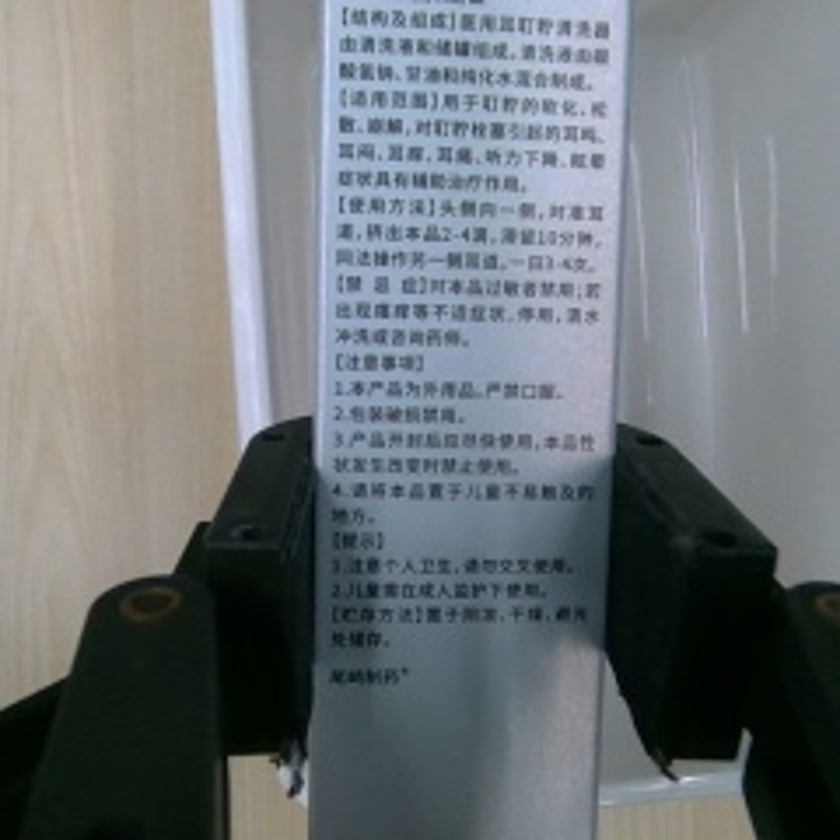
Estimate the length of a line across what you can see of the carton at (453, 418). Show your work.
Actual size ≈ 3.5 cm
Endpoints: (315, 415), (612, 423)
Apparent size = √((612 - 315)² + (423 - 415)²) = 297 px
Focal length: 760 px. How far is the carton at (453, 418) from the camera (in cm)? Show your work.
Depth = focal length · actual size / apparent size = 760 · 3.5 / 297 = 9.0 cm
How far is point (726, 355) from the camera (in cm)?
30.1
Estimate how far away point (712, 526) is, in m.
0.074
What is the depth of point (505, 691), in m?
0.090
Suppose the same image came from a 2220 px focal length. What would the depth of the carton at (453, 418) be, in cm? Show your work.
Depth = focal length · actual size / apparent size = 2220 · 3.5 / 297 = 26.2 cm
